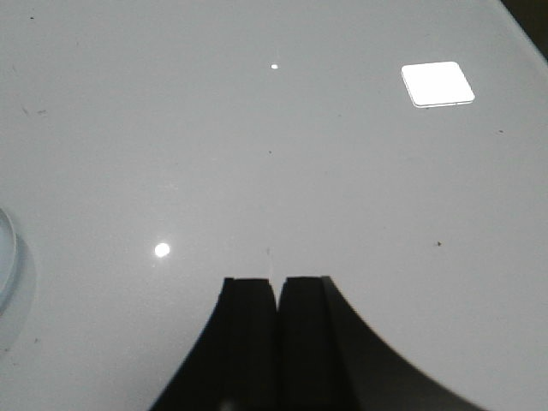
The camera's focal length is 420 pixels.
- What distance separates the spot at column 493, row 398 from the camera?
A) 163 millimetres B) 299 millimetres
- B
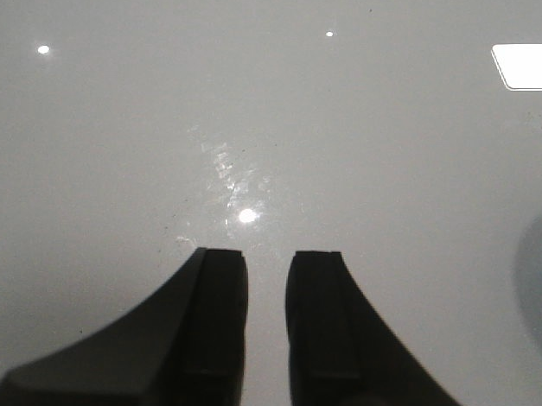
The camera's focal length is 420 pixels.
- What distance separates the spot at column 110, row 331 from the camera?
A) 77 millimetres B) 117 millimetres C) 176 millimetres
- A
